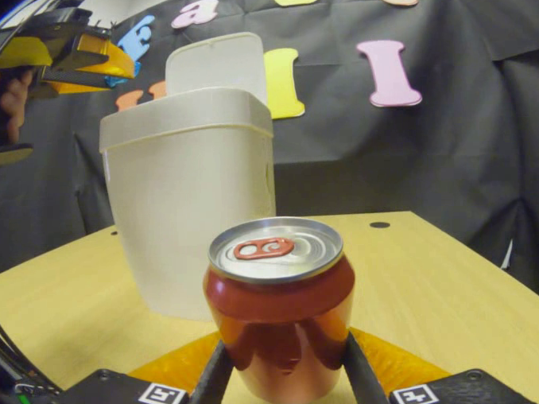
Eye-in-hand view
Question: In this picture, how far from the camera is the lid at column 273, row 250? Answer in cm. Roughly is fine. Number only.
Answer: 9

Question: camera to the can distance pls
Answer in cm. Roughly is fine. Number only.
Answer: 8

Question: I'd like to know the width of the lid at column 273, row 250. Answer in cm. Roughly is fine. Number only.
Answer: 5

